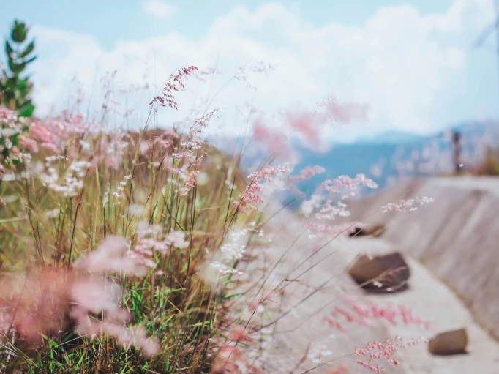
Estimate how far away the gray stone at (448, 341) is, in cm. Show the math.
Opposite edges: (427, 346), (467, 339)
Actual span ≈ 24.8 cm
Span in pixels = √((467 − 427)² + (346 − 339)²) = 41 px
Focal length ≈ 470 px
Depth = focal length × actual span ÷ span in pixels = 470 × 24.8 ÷ 41 = 284.3 cm
